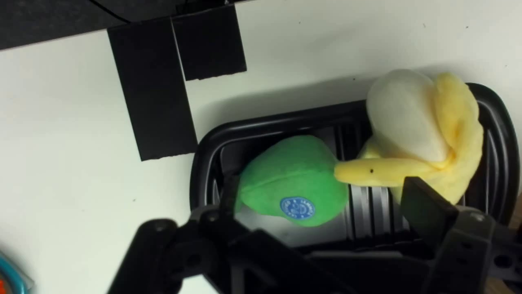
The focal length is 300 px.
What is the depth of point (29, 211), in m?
0.26
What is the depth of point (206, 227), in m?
0.11
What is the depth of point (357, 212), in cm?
26.7
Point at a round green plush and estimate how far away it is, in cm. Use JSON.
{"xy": [294, 179], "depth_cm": 19.9}
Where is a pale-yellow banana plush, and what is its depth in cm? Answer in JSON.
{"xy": [461, 138], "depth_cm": 17.3}
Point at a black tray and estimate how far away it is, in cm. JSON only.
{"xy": [281, 123], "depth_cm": 22.3}
